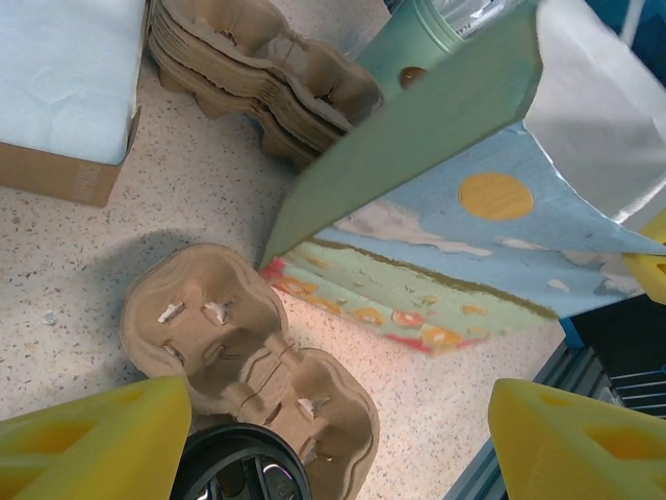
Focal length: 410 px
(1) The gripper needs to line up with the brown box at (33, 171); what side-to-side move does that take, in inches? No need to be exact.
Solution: left by 8 inches
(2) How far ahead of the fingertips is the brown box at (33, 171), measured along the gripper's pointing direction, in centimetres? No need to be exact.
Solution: 18 centimetres
